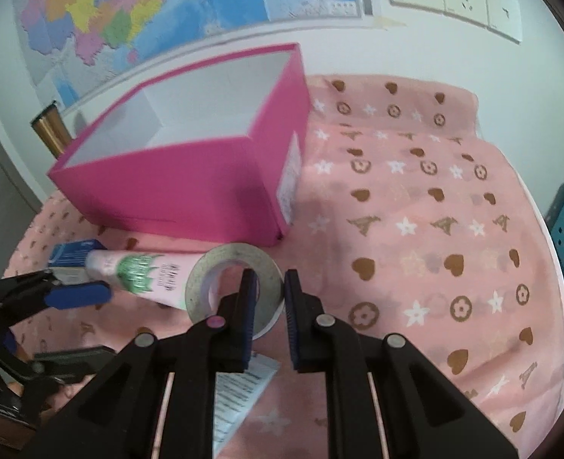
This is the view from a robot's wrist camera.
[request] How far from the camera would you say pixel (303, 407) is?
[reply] roughly 0.111 m
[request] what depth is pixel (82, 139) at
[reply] roughly 0.220 m
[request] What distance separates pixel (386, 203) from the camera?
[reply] roughly 0.195 m
